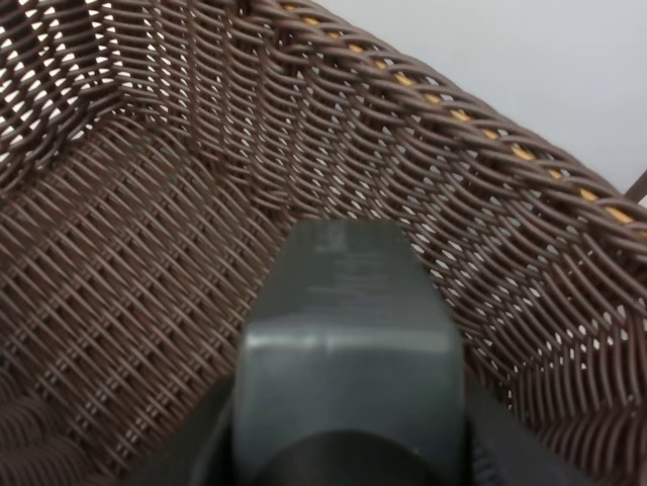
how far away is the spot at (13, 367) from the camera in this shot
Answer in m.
Maybe 0.260 metres.

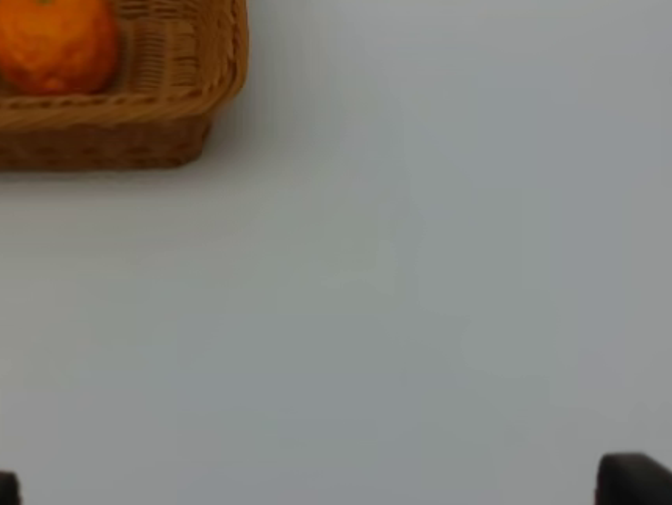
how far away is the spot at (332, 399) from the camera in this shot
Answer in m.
Maybe 0.450 metres.

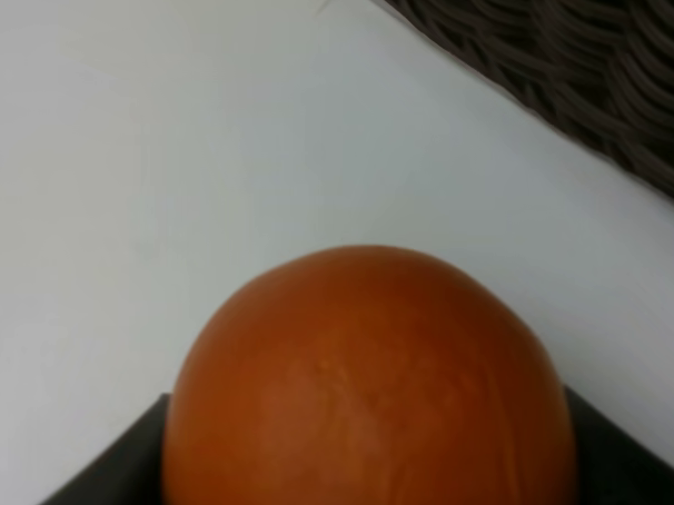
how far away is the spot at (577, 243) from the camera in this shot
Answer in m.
Maybe 0.155 metres.

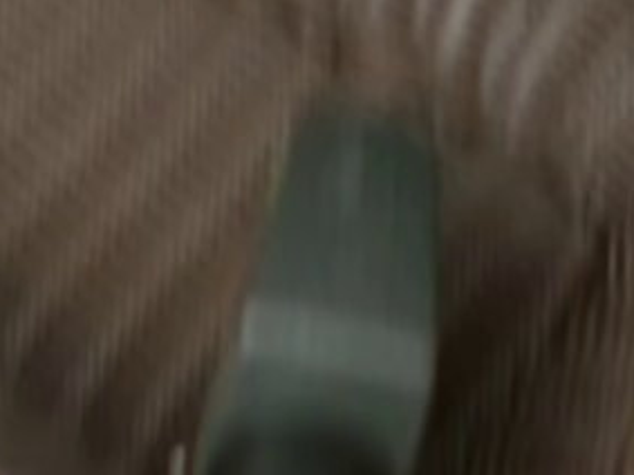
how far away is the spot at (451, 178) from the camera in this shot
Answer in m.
Maybe 0.357 metres.

